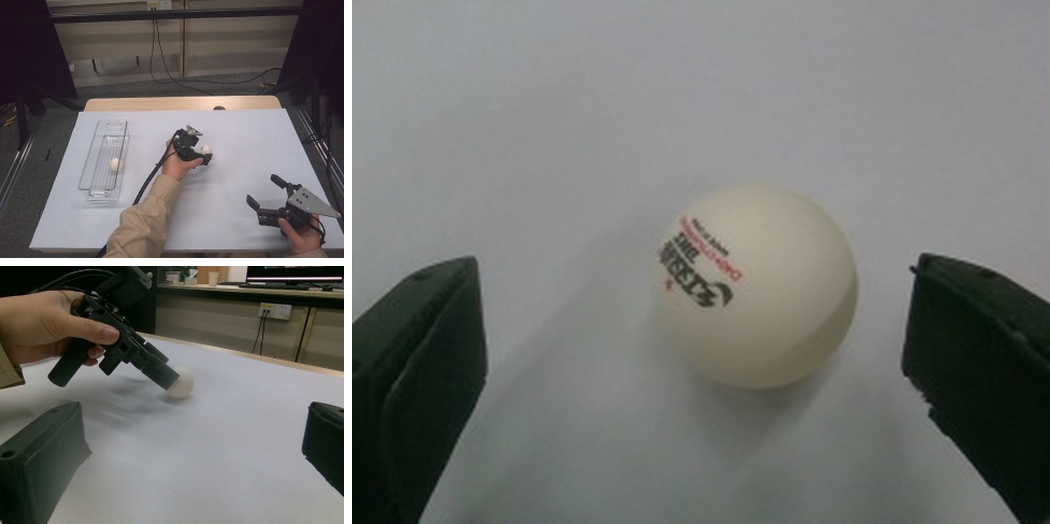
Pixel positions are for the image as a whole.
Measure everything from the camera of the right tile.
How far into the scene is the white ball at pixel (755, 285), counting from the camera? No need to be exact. ~0.09 m
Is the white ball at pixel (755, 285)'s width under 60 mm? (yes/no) yes
